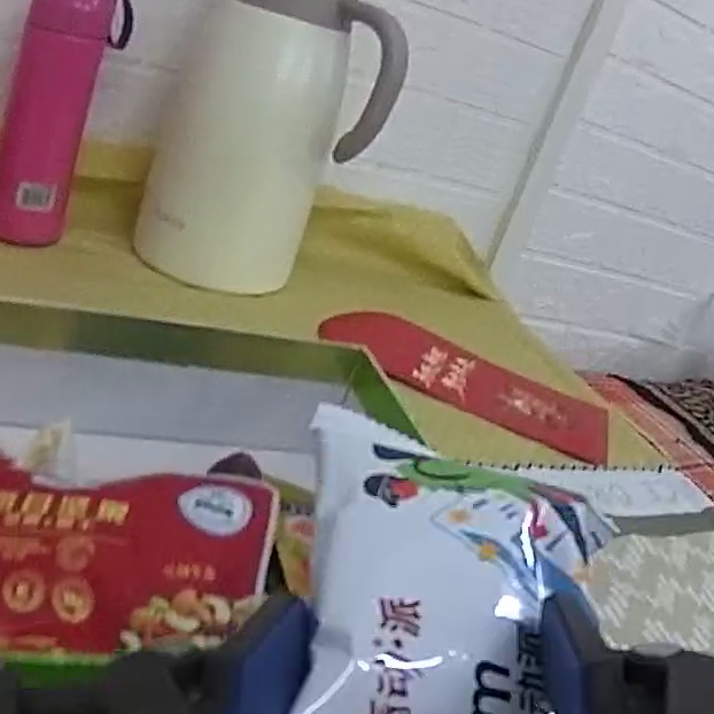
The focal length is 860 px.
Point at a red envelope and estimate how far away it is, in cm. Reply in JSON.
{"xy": [470, 388], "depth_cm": 62.0}
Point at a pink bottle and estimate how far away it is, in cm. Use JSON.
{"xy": [56, 101], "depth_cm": 51.6}
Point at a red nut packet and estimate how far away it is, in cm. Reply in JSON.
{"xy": [91, 560], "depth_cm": 26.9}
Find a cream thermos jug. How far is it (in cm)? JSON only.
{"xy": [263, 124], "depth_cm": 56.6}
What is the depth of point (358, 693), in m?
0.137
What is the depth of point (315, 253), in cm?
74.2
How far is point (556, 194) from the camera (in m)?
0.875
